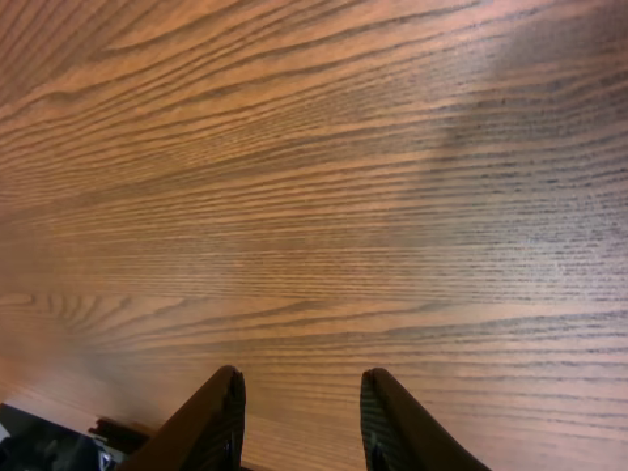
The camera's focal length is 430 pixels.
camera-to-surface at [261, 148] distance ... 205 mm
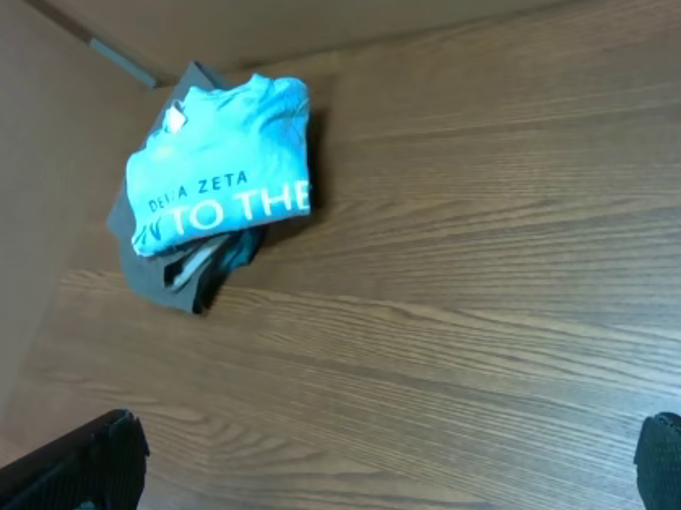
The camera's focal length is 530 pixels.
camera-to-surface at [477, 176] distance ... 560 mm
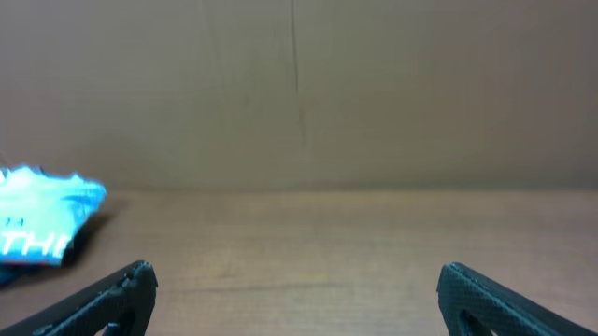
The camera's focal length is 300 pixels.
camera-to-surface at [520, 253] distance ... 438 mm
